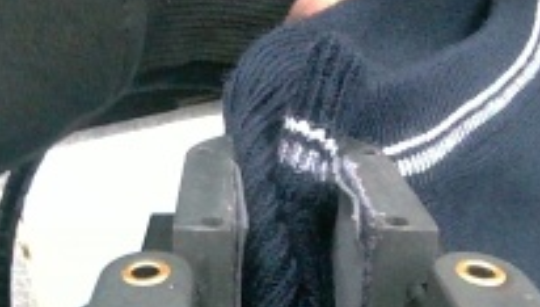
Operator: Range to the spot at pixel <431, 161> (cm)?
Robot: The spot at pixel <431, 161> sits about 16 centimeters away.
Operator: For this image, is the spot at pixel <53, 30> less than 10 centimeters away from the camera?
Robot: Nope
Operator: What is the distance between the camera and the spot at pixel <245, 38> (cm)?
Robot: The spot at pixel <245, 38> sits about 16 centimeters away.
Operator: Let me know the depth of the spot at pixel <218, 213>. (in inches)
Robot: Somewhere near 3 inches.
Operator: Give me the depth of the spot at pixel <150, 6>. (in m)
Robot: It's roughly 0.14 meters from the lens.
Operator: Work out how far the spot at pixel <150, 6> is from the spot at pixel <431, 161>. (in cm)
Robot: Looks like 8 centimeters.
